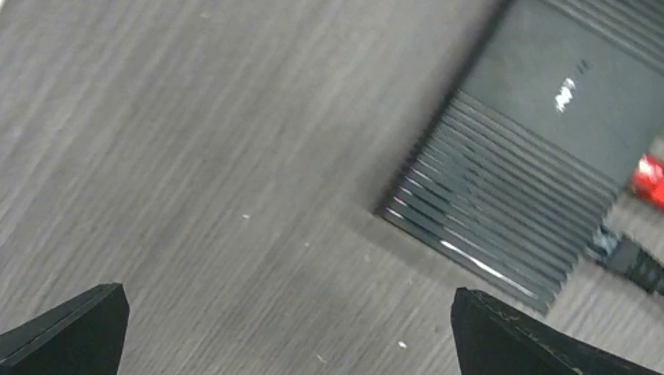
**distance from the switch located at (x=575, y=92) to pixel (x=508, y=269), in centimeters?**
6.3 cm

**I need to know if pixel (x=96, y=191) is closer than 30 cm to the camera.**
Yep

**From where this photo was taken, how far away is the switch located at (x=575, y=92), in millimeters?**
It's 198 mm away.

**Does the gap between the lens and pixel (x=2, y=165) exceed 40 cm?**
Nope

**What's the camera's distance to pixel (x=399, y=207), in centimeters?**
Roughly 19.7 cm.

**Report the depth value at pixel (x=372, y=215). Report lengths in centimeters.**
I'd estimate 22.4 cm.

